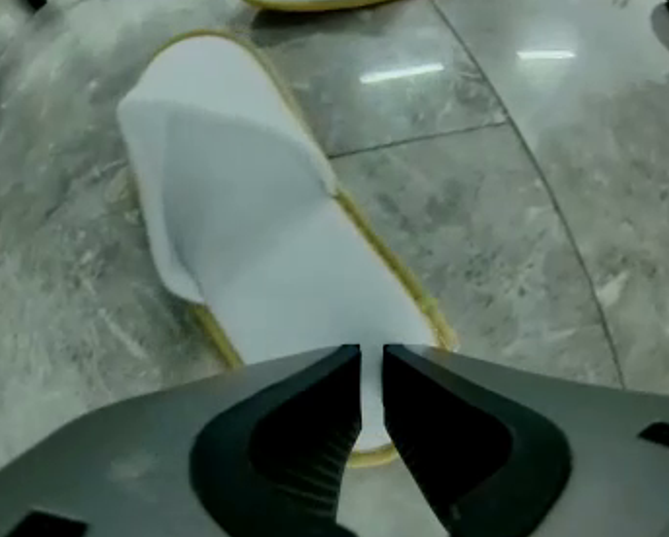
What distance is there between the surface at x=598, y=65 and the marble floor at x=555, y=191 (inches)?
5.4 inches
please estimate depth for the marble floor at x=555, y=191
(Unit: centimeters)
12.1 centimeters
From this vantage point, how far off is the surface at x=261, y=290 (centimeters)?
13.8 centimeters
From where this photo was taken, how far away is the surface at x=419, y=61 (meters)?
0.152 meters
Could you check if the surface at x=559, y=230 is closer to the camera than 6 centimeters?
no
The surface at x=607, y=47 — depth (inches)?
5.3 inches
